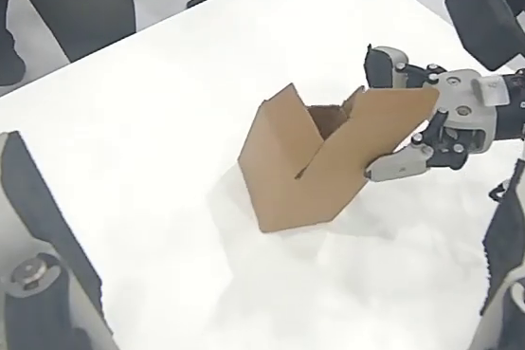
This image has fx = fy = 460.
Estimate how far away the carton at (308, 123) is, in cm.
38.0
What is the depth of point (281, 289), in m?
0.371
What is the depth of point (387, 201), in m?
0.485
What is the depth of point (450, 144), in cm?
35.9
